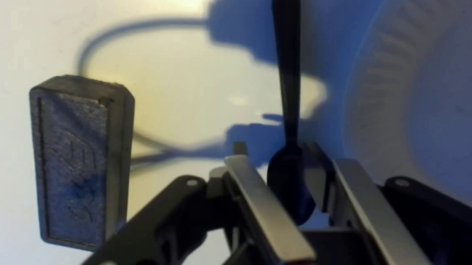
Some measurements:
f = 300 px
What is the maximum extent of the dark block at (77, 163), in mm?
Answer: I make the dark block at (77, 163) about 124mm.
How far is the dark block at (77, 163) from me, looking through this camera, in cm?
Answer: The dark block at (77, 163) sits about 19.1cm away.
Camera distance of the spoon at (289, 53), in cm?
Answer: 17.3cm, roughly.
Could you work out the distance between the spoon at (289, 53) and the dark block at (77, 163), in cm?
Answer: My estimate is 14.8cm.
